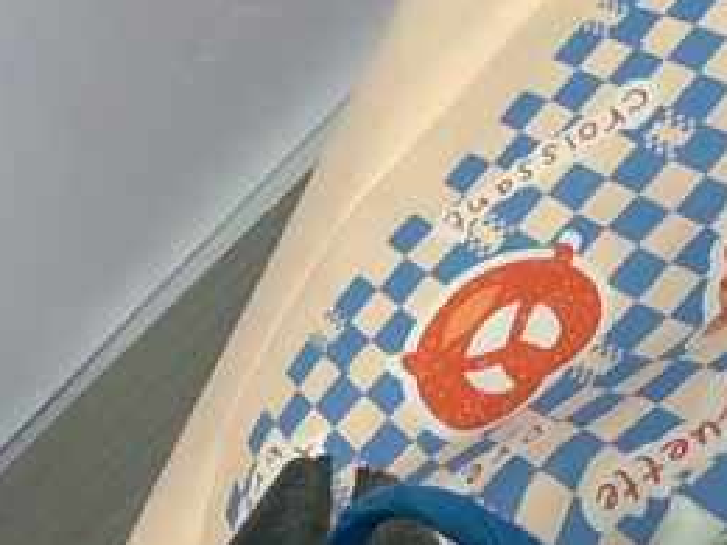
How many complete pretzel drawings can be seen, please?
Just one

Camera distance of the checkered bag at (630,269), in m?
0.256 m

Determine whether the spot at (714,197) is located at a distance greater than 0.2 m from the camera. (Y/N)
Y

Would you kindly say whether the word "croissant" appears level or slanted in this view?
The word "croissant" appears slanted.

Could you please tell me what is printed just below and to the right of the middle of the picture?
A reddish-orange pretzel

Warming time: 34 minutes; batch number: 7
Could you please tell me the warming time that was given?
The warming time given is 34 minutes.

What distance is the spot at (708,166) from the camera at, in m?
0.264 m

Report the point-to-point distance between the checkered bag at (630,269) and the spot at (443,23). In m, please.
0.121 m

